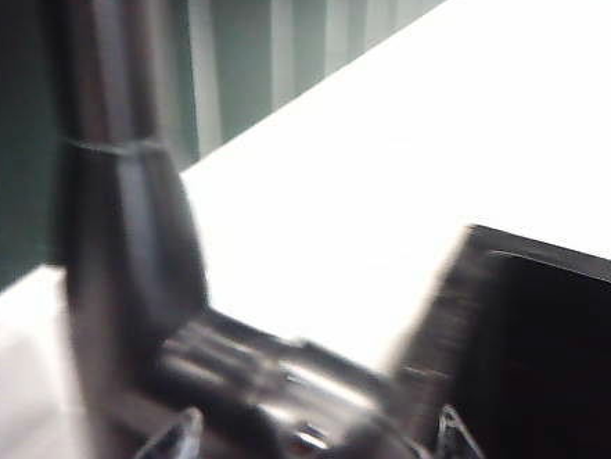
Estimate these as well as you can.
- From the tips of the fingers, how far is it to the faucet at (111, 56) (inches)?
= 3.5
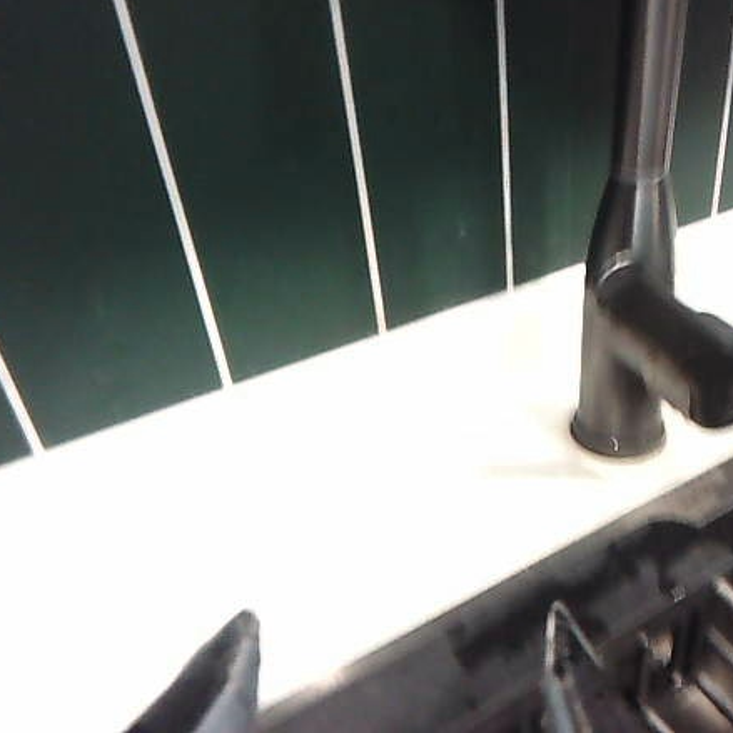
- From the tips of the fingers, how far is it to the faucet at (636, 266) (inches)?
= 9.9
